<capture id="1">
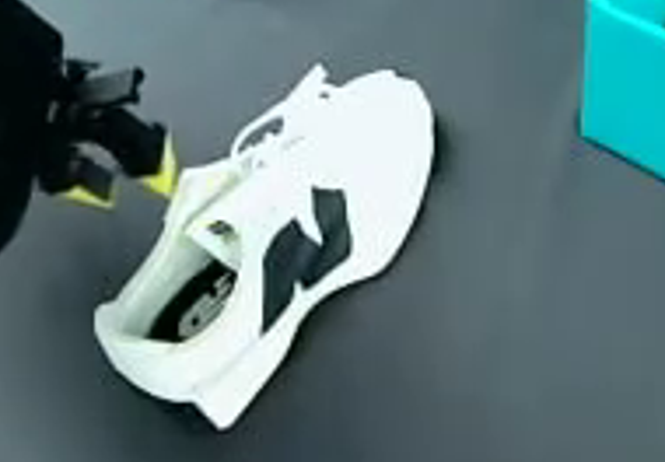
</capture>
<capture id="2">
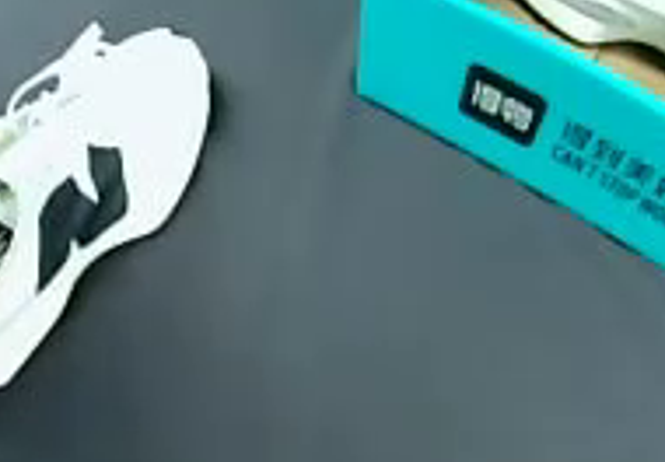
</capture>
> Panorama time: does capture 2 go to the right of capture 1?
Yes
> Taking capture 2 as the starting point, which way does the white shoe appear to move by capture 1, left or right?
Right
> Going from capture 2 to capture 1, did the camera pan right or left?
Left
